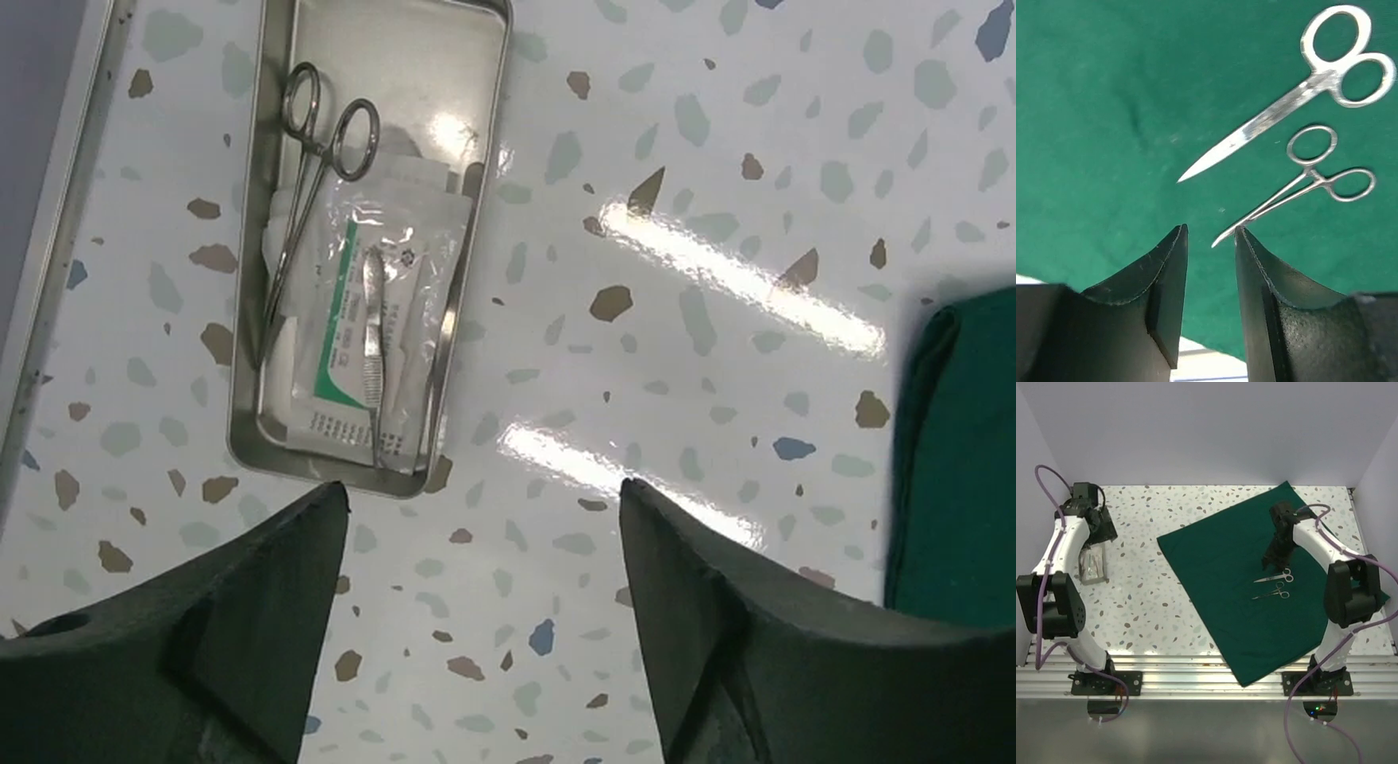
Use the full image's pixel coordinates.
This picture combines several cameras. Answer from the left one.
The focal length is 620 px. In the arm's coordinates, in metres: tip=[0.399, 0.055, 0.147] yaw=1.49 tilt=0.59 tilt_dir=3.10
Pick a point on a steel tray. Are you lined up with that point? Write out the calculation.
Steel tray: pixel (421, 63)
Going straight down, the gripper lands at: (504, 369)
Gap right in the image ≈ -0.033 m
Gap up in the image ≈ 0.124 m
Image right, in the arm's axes = (cos(yaw), sin(yaw)) = (cos(1.49), sin(1.49)) = (0.081, 0.997)
Image up, in the arm's axes = (-sin(yaw), cos(yaw)) = (-0.997, 0.081)
Move = gap right * image right + gap up * image up = -0.033 * (0.081, 0.997) + 0.124 * (-0.997, 0.081) = (-0.126, -0.023) m
New position = tip + move = (0.399, 0.055) + (-0.126, -0.023) = (0.273, 0.032) m
Length of the move = sqrt((-0.126)^2 + (-0.023)^2) = 0.128 m
Lined up (within 0.02 m)? 0.128 >= 0.02, so no
